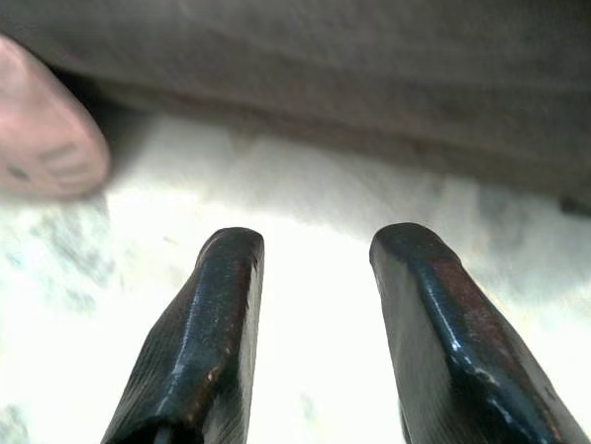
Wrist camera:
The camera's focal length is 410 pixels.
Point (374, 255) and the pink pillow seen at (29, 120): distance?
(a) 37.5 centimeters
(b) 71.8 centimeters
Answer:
b
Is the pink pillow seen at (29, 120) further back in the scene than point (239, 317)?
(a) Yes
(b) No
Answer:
a
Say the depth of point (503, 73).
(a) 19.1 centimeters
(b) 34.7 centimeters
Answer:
b
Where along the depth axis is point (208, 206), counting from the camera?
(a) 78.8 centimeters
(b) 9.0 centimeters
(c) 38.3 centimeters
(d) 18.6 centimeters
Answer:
a
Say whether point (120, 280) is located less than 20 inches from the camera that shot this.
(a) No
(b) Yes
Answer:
a
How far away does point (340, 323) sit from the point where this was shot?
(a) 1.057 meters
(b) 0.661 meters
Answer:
b
